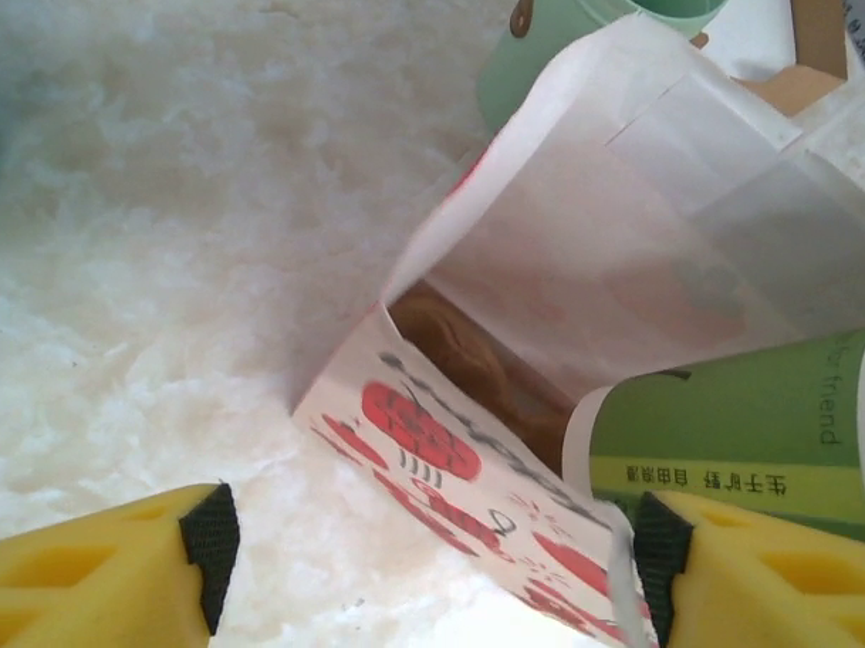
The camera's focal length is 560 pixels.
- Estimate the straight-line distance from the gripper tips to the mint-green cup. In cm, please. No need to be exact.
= 32
